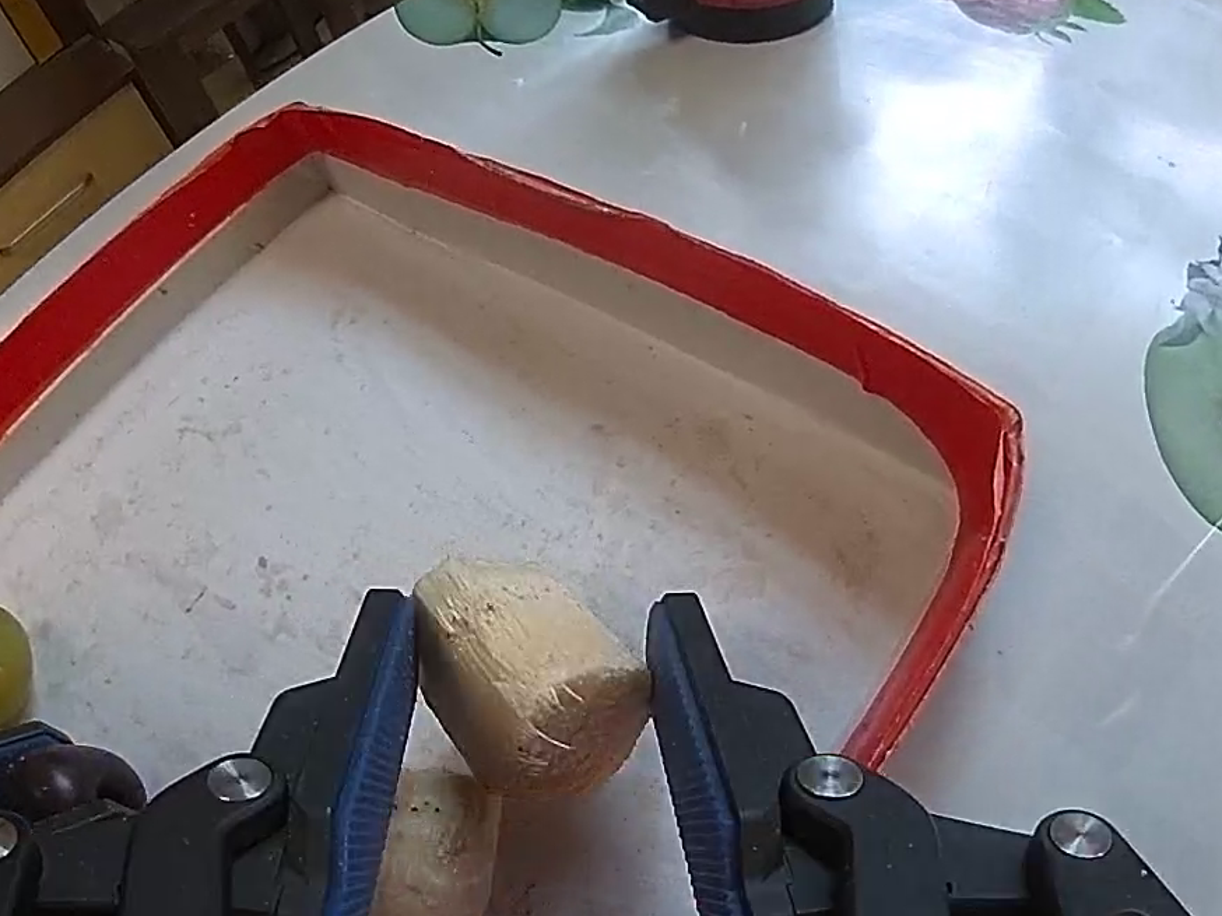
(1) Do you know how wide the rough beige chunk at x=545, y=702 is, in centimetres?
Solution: Around 2.6 cm across.
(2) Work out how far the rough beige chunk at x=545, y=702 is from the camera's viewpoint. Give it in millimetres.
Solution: Depth: 107 mm.
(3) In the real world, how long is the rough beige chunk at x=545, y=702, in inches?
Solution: My estimate is 1.5 in.
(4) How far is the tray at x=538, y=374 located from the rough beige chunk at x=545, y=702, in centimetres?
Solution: Close to 8.7 cm.
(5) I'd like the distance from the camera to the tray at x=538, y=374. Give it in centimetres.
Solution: Close to 18.2 cm.
